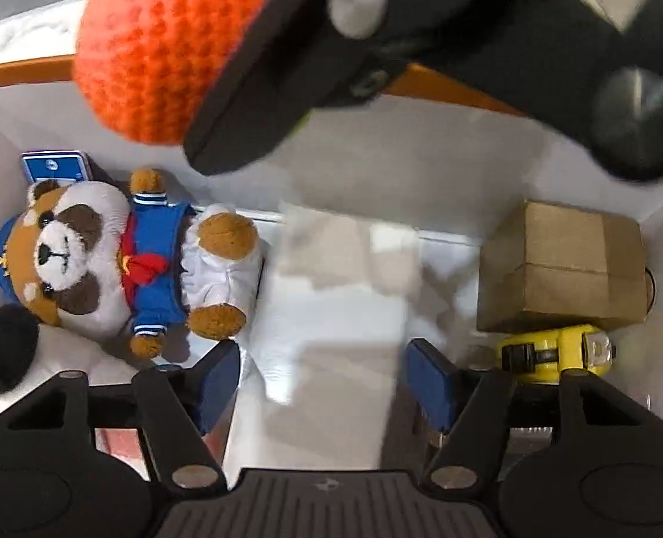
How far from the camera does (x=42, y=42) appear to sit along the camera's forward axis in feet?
0.768

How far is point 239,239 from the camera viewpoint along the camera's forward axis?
0.614ft

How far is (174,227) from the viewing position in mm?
188

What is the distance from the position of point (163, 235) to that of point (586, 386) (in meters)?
0.171

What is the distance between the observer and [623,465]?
57 millimetres

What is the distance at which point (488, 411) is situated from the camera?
0.268ft

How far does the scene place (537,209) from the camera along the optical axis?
0.560 ft

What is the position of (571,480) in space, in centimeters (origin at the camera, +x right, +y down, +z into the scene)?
(3.8, 3.3, 5.7)

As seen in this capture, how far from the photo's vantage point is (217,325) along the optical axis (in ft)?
0.591

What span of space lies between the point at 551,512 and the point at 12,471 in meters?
0.083

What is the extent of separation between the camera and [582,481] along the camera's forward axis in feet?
0.185

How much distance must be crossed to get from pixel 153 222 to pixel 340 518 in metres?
0.167

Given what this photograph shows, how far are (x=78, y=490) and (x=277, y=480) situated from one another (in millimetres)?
31

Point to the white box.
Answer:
[331, 316]

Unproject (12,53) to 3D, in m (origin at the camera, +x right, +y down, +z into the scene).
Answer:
(-0.233, -0.155, 0.235)
